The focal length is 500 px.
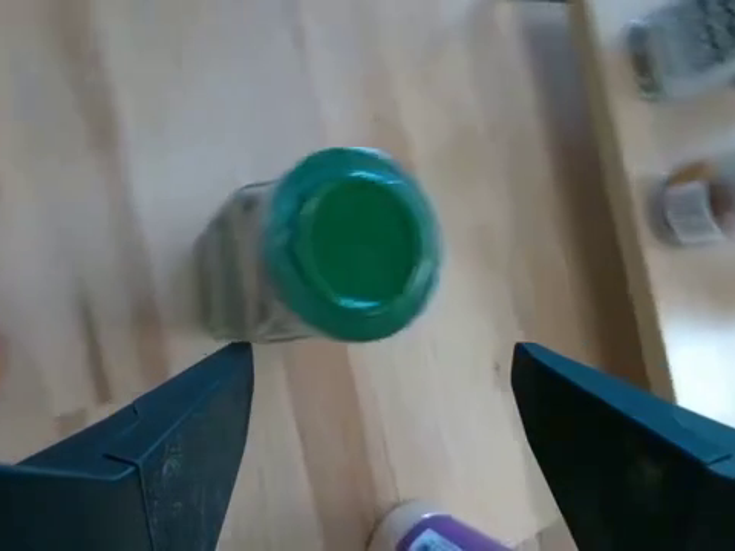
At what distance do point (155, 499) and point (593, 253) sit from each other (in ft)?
0.963

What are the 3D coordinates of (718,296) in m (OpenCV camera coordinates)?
(0.189, 0.011, 0.278)

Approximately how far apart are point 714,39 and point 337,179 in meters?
0.218

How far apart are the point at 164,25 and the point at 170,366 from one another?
142mm

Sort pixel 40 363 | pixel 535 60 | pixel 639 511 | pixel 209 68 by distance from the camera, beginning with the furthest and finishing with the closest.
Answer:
pixel 535 60 > pixel 209 68 > pixel 40 363 > pixel 639 511

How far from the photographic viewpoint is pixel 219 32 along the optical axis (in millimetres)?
214

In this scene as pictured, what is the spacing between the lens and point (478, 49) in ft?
0.914

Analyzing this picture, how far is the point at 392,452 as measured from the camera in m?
0.231

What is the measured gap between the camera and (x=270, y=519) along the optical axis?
0.665 feet

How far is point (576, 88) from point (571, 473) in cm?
28.5

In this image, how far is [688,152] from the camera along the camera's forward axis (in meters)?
0.277

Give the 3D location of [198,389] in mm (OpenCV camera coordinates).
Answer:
(-27, 18, 78)

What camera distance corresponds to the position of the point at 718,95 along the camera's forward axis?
11.57 inches

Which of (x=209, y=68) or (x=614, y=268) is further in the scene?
(x=614, y=268)

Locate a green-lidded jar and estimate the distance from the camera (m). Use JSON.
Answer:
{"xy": [337, 253], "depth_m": 0.109}

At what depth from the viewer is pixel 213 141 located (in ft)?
0.681

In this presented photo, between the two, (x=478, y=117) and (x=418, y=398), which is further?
(x=478, y=117)

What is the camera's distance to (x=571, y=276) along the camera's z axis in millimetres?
293
